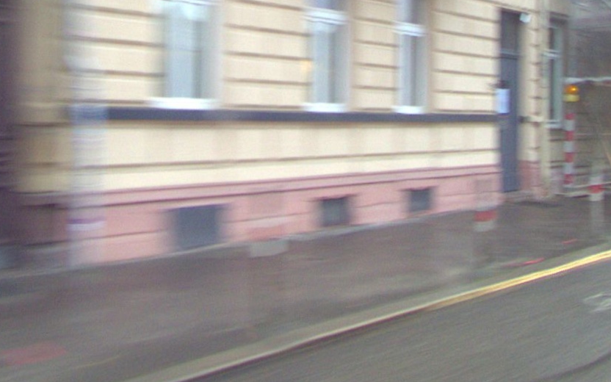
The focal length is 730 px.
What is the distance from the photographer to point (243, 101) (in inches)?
339

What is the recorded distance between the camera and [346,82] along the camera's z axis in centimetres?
1036

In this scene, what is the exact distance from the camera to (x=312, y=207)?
958 centimetres

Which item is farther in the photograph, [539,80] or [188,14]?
[539,80]

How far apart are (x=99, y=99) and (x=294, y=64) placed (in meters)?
2.92

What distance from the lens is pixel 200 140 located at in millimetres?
8168

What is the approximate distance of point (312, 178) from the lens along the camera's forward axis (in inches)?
377

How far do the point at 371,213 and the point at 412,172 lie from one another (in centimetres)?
121

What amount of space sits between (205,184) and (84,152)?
1.67 metres

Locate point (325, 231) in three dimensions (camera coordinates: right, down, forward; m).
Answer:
(0.24, 0.48, 9.49)

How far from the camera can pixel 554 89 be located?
582 inches

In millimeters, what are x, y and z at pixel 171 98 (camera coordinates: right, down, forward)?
(-1507, -990, 8061)

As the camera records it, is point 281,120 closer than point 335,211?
Yes

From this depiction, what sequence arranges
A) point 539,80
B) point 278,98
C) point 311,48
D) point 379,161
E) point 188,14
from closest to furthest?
point 188,14 → point 278,98 → point 311,48 → point 379,161 → point 539,80

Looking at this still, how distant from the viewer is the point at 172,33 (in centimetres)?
796

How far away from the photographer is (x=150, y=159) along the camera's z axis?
764cm

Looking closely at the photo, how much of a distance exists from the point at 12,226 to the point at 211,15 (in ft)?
11.0

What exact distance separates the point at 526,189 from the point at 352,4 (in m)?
5.62

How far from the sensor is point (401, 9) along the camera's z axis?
10.9m

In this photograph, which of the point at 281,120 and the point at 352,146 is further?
the point at 352,146

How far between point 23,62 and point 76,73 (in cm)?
52

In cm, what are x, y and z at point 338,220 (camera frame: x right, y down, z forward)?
(43, 37, 1007)

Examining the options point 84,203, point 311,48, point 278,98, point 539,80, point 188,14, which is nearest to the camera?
point 84,203
